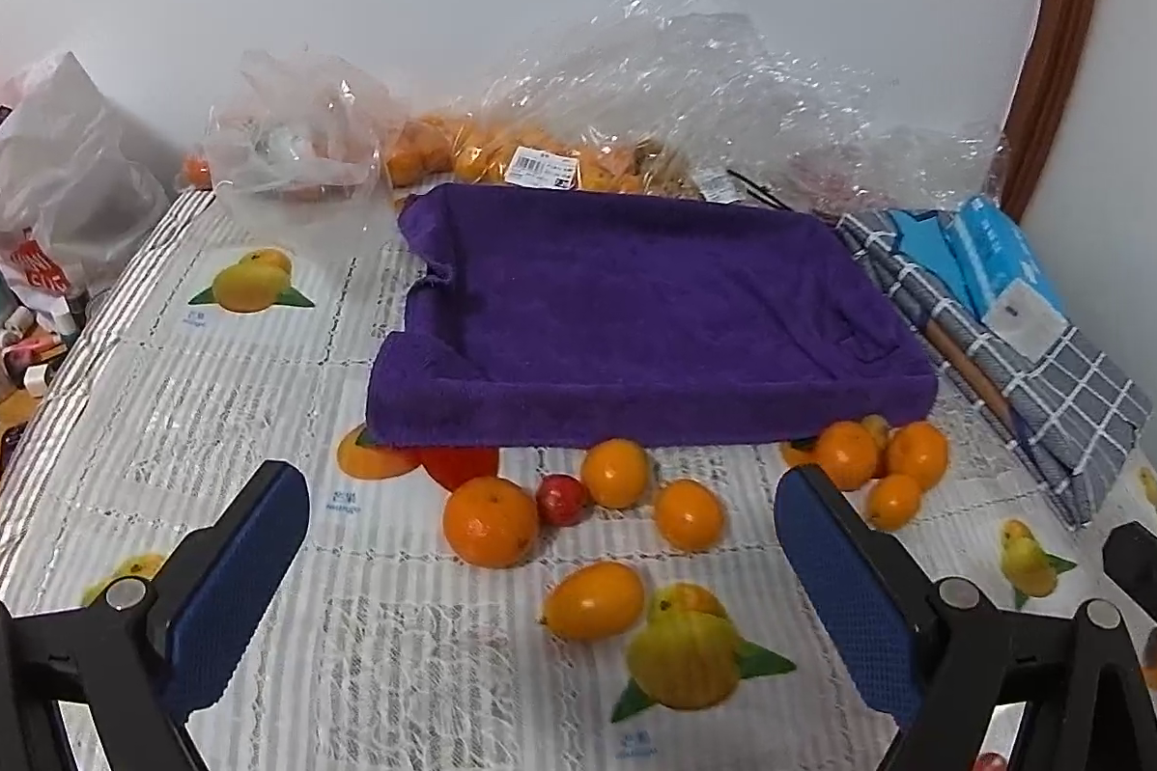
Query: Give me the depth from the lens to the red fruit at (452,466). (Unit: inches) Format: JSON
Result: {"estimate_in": 11.3}
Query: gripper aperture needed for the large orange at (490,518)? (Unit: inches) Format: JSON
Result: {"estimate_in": 1.6}
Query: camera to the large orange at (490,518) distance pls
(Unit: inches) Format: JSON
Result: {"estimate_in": 9.3}
